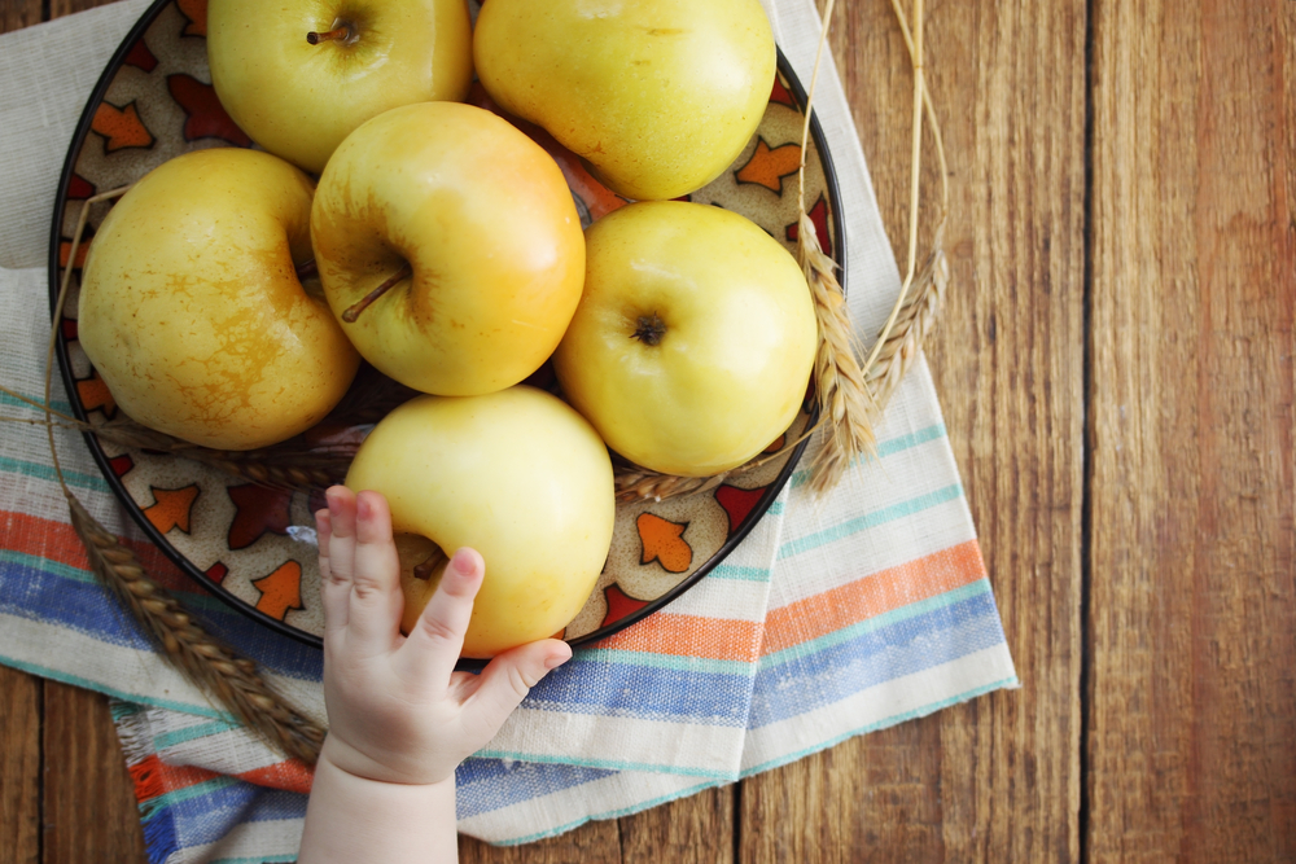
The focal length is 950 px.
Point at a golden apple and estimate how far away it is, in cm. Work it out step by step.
Location: (213, 303)
Edge pixels: (176, 158), (246, 448)
Apparent size = sqrt((246 - 176)**2 + (448 - 158)**2) = 298 px
Actual size ~ 8.0 cm
Distance = focal length * actual size / apparent size = 950 * 8.0 / 298 = 25.5 cm
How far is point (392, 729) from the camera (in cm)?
27.2
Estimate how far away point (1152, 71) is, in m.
0.345
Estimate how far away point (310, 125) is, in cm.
26.6
